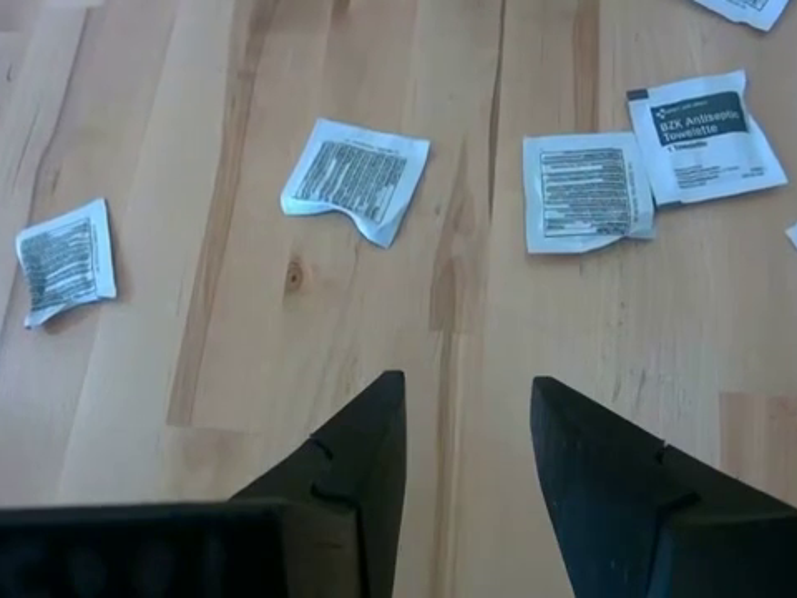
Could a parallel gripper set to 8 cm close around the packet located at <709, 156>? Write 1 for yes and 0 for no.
1

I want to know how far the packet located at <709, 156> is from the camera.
That's 21.8 cm.

